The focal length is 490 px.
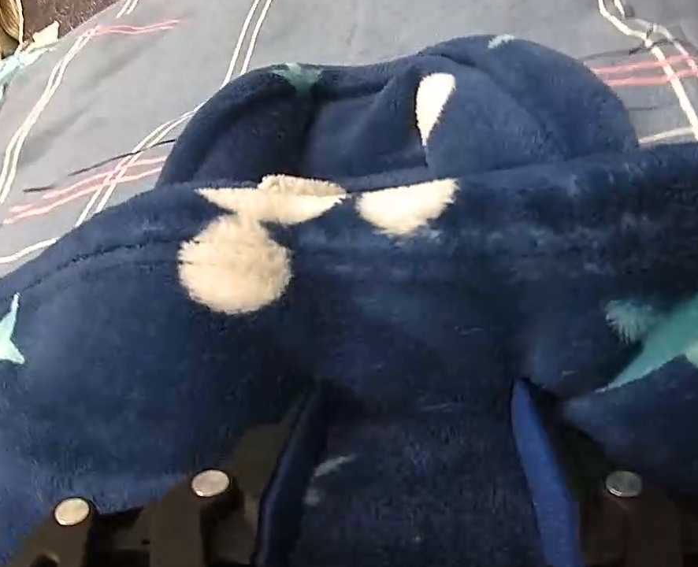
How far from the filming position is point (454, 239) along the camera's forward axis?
11.4 cm

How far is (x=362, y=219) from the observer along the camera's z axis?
124 millimetres

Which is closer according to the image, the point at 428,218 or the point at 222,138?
the point at 428,218

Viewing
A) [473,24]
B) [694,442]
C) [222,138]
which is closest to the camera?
[694,442]

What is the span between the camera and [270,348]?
0.13m

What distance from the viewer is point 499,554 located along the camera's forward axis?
90 mm

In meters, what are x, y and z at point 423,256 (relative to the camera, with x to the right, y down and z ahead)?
(0.018, -0.007, 0.117)

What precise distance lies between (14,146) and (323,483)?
0.57m

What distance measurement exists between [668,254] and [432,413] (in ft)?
0.23

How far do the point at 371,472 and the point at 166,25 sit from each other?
1.953 ft

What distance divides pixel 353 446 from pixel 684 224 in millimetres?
99

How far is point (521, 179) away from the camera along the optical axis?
111 millimetres

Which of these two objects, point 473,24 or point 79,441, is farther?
point 473,24

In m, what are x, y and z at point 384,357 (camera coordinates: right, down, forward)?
(0.009, 0.019, 0.122)

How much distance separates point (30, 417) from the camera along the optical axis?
0.13 m

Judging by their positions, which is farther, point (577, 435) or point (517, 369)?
point (517, 369)

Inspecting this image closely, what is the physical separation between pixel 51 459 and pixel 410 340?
11.6cm

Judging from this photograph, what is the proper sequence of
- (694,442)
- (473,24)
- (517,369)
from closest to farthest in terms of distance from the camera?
(694,442) → (517,369) → (473,24)

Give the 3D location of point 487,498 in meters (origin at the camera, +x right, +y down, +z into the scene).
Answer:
(0.030, 0.049, 0.099)

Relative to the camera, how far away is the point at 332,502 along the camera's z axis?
107 millimetres

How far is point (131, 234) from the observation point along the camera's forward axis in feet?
0.48

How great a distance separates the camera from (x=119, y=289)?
0.13 m

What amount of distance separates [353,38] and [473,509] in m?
0.34
